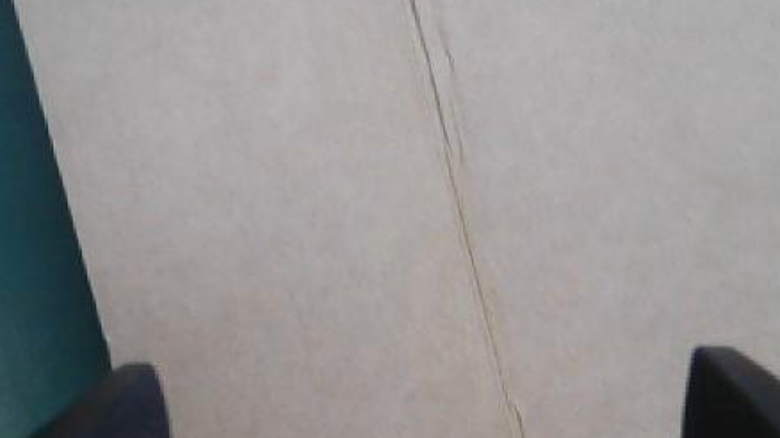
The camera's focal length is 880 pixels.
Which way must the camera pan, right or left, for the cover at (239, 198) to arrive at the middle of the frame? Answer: left
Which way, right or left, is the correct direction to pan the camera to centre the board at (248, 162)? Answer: left
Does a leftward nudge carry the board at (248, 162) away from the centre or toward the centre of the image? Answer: away from the centre
